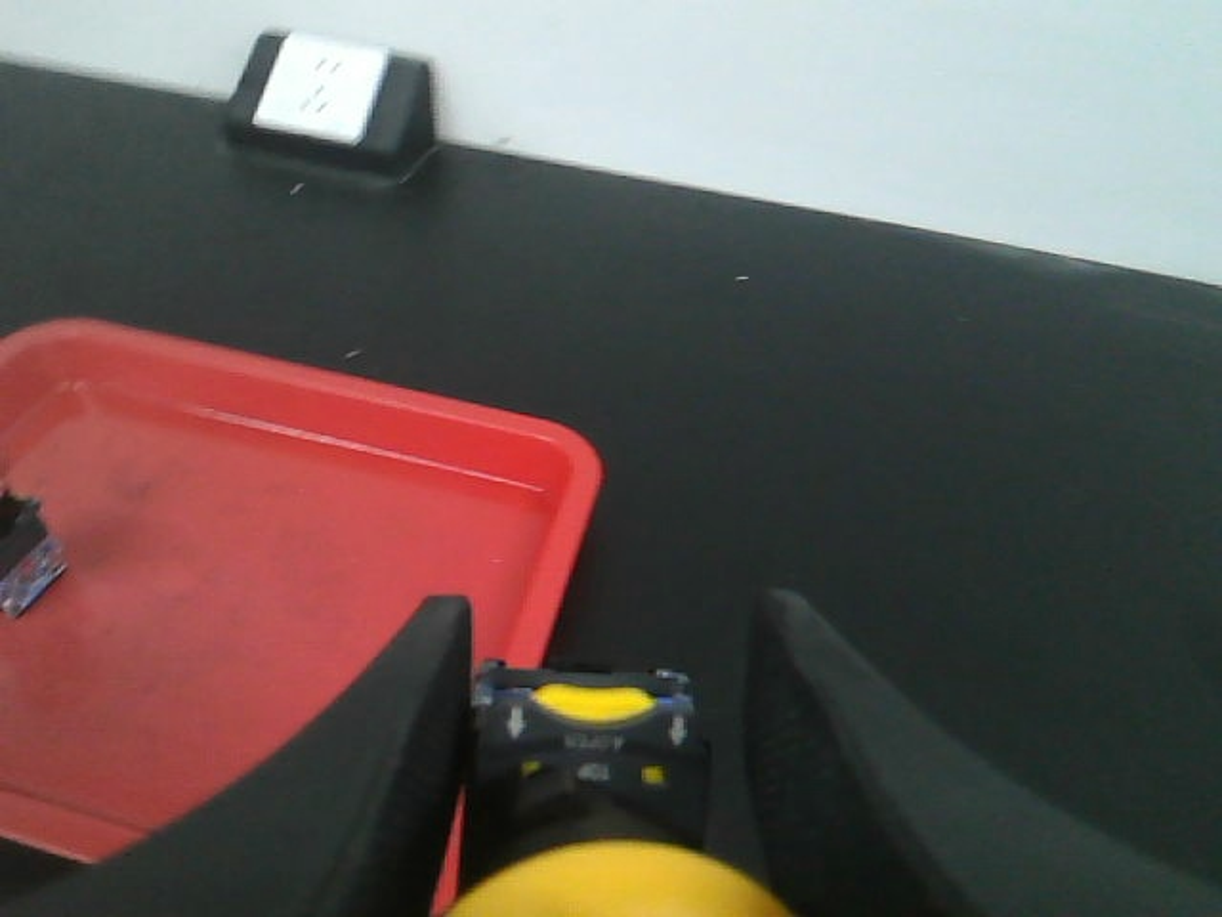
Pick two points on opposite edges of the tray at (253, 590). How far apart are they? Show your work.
True span ≈ 23.3 cm
Edge pixels: (50, 590), (562, 590)
Span in the image = 562 - 50 = 512 px
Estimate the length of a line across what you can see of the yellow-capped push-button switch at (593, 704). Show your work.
True span ≈ 1.4 cm
Edge pixels: (535, 702), (651, 706)
Span in the image = sqrt((651 - 535)^2 + (706 - 702)^2) = 116 px
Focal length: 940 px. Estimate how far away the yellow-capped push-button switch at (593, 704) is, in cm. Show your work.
Depth = focal length * true span / span in the image = 940 * 1.4 / 116 = 11.3 cm
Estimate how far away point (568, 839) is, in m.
0.10
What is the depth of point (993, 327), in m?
0.68
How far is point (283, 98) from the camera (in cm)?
75.6
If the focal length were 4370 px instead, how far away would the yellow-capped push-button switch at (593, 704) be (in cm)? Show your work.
Depth = focal length * true span / span in the image = 4370 * 1.4 / 116 = 52.7 cm
